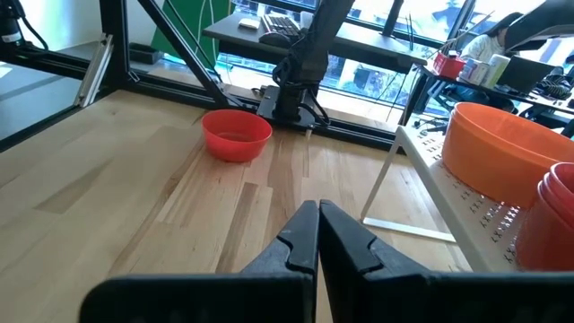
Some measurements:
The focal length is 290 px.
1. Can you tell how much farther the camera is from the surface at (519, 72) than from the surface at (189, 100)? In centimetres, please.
Close to 145.6 centimetres.
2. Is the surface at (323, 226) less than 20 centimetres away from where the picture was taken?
yes
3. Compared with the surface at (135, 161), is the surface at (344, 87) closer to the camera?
no
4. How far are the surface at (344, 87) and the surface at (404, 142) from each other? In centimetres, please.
Best guess: 317.1 centimetres.
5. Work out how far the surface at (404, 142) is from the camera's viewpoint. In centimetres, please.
It's about 32.8 centimetres away.
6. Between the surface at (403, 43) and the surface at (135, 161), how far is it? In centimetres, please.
Approximately 119.9 centimetres.
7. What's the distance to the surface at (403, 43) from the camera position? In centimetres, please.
The depth is 124.9 centimetres.
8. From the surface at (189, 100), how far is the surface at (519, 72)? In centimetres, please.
242.1 centimetres
